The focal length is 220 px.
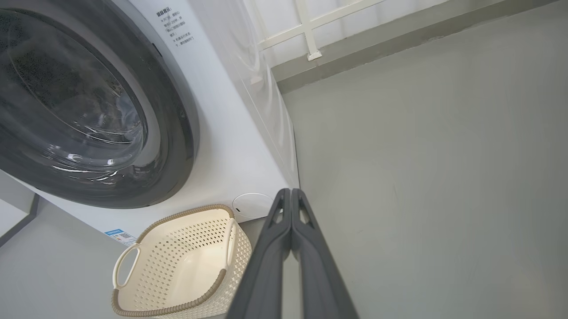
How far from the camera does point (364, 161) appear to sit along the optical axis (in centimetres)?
58.4

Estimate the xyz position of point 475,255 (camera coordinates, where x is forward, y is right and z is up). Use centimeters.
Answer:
(34.4, 31.0, -15.6)

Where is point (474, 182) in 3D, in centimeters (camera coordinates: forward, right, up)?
(42.7, 38.0, -4.5)

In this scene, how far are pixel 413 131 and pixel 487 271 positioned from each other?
369mm

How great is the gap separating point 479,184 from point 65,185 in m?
0.841

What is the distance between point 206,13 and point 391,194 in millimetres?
485

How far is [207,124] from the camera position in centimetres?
37.3

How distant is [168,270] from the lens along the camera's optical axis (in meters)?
0.554

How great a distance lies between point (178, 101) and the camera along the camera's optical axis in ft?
0.988

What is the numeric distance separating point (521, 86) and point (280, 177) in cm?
69.4

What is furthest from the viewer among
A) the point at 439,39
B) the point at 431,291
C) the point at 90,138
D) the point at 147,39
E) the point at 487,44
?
the point at 439,39

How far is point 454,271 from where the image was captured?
13.37 inches

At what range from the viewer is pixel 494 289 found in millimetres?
304

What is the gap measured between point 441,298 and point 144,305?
583 millimetres

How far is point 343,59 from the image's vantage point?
986mm

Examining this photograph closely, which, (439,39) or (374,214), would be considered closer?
(374,214)

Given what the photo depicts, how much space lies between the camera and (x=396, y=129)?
624 millimetres

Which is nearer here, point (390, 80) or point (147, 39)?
point (147, 39)

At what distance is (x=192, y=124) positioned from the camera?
332mm

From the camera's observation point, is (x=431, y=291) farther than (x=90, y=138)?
No

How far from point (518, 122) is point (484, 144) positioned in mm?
104

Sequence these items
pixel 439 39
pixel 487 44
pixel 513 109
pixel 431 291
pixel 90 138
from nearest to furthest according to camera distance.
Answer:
1. pixel 431 291
2. pixel 90 138
3. pixel 513 109
4. pixel 487 44
5. pixel 439 39

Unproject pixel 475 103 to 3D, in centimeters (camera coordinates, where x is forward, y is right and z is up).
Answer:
(57.2, 51.6, 15.5)
